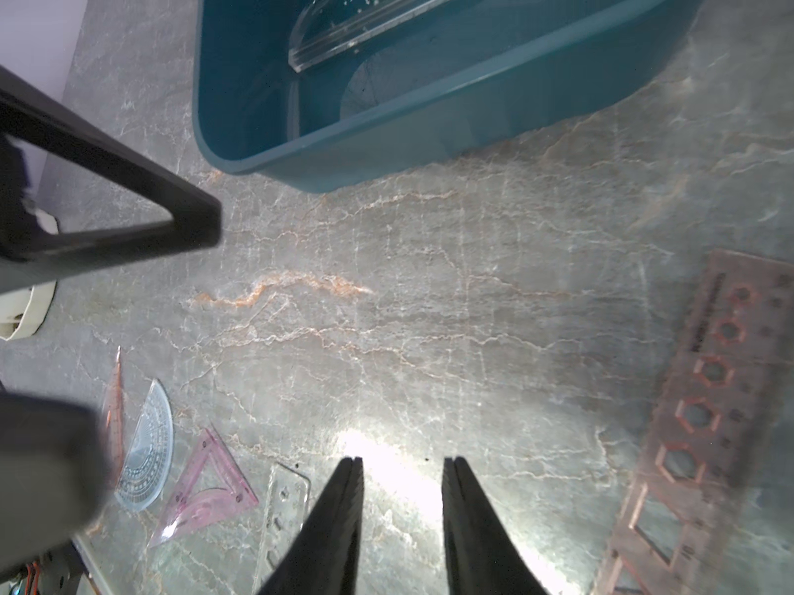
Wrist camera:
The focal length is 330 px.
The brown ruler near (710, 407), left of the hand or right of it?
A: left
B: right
B
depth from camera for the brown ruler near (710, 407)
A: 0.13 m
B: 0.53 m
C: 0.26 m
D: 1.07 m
A
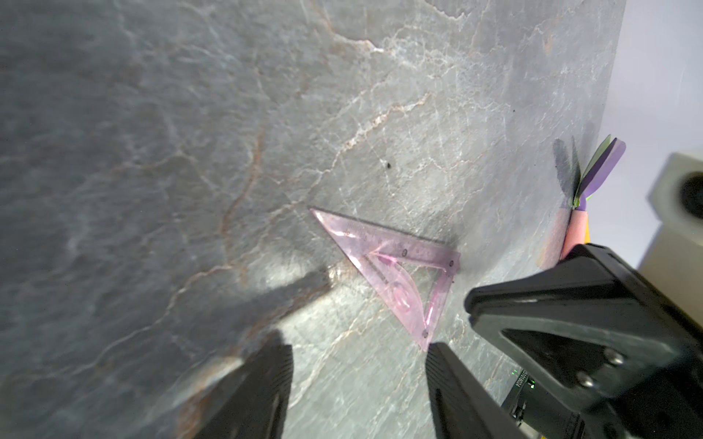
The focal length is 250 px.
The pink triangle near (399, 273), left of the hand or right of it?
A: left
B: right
B
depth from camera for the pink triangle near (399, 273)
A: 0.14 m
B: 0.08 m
A
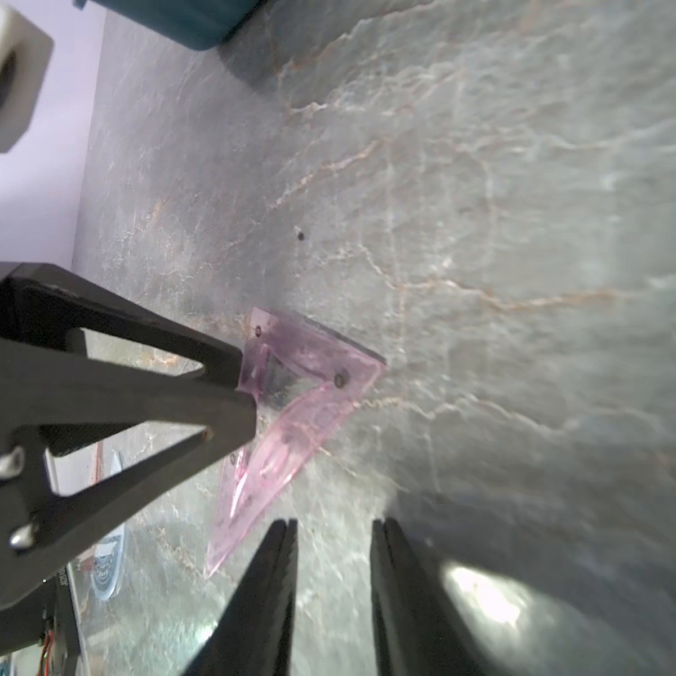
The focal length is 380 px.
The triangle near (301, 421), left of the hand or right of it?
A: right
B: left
B
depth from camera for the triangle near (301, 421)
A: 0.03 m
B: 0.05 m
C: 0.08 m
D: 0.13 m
D
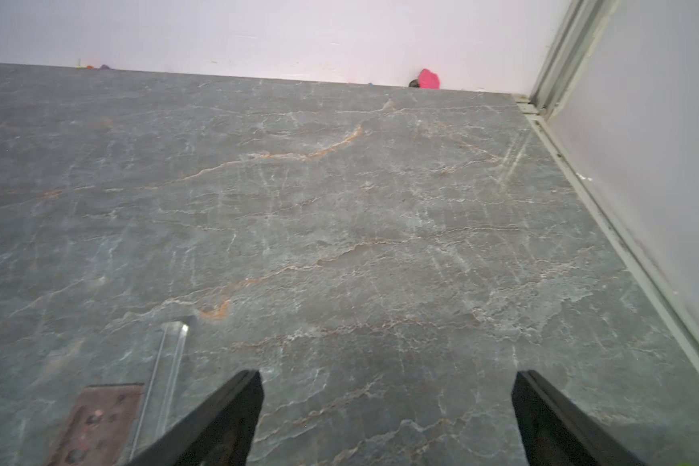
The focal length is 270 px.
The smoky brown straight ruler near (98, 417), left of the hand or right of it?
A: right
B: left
B
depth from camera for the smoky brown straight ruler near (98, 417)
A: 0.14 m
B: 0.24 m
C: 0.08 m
A
